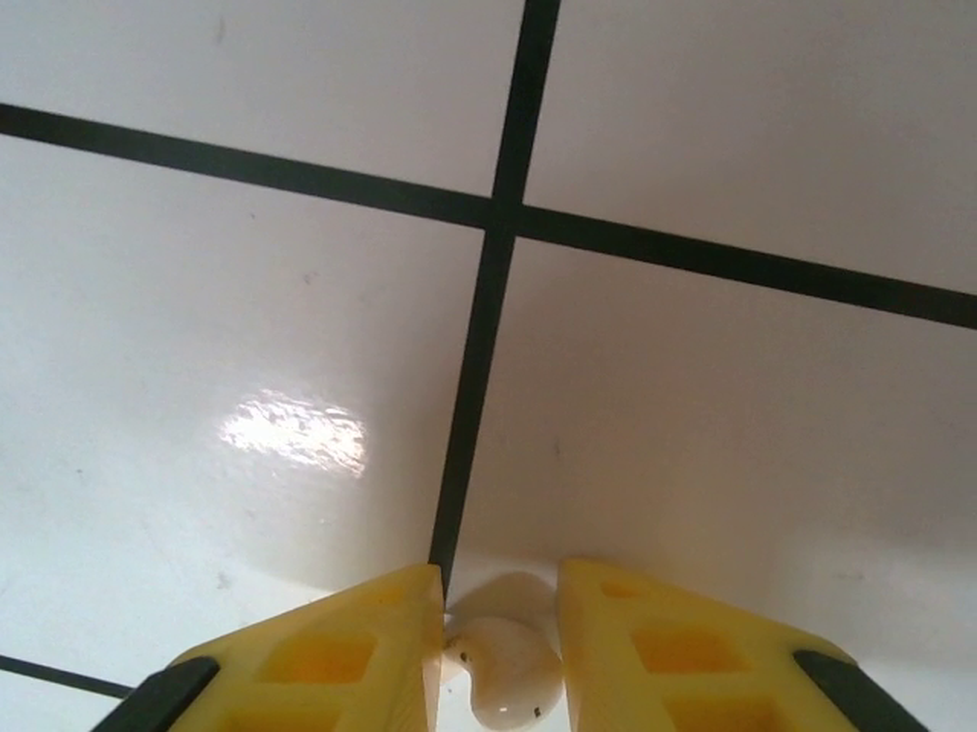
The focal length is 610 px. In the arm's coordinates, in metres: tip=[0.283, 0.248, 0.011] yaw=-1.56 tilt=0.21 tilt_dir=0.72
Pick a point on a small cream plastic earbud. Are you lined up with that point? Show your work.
Small cream plastic earbud: at (513, 667)
Going straight down, the gripper lands at: (502, 590)
Gap right in the image: about 0.003 m
Gap up in the image: about -0.008 m
Image right, in the arm's axes = (cos(yaw), sin(yaw)) = (cos(-1.56), sin(-1.56)) = (0.011, -1.000)
Image up, in the arm's axes = (-sin(yaw), cos(yaw)) = (1.000, 0.011)
Move = gap right * image right + gap up * image up = 0.003 * (0.011, -1.000) + (-0.008) * (1.000, 0.011) = (-0.008, -0.003) m
Goal = tip + move = (0.283, 0.248) + (-0.008, -0.003) = (0.275, 0.245) m
Length of the move = sqrt((-0.008)^2 + (-0.003)^2) = 0.009 m
Lined up (within 0.02 m)? 0.009 < 0.02, so yes
